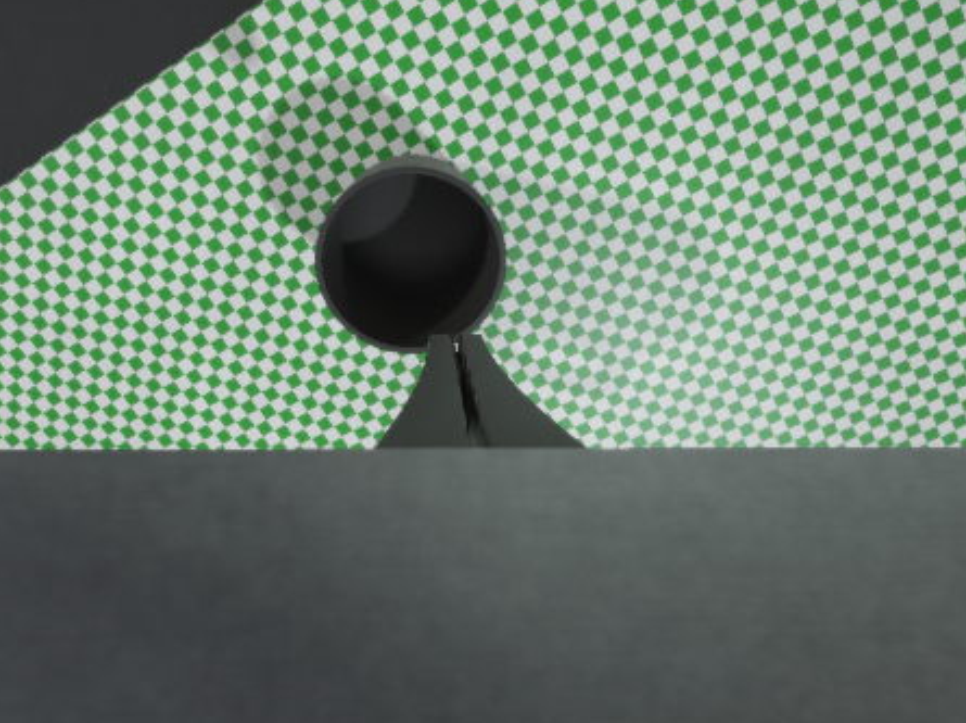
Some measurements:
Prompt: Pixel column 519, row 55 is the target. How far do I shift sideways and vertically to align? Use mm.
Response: right by 42 mm, then up by 89 mm

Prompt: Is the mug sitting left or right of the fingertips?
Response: left

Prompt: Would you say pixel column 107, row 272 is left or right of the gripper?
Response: left

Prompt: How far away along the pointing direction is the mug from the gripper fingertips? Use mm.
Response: 180 mm

